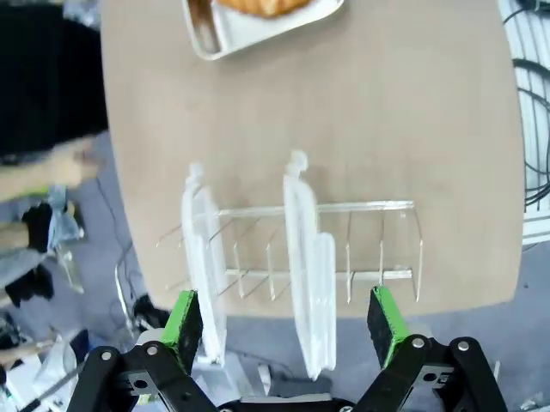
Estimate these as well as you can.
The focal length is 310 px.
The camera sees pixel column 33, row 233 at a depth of 146 cm.
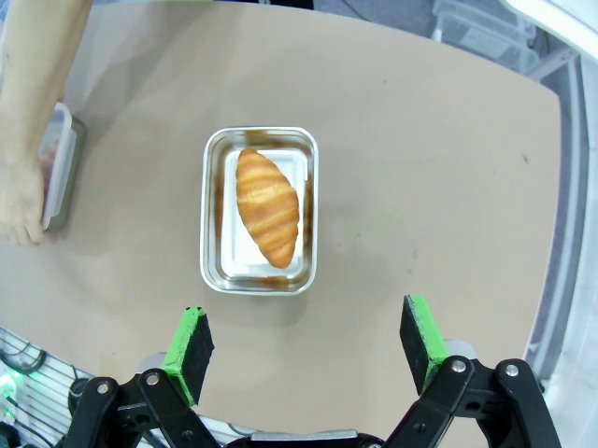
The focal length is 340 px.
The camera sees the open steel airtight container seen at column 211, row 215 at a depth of 38 cm.
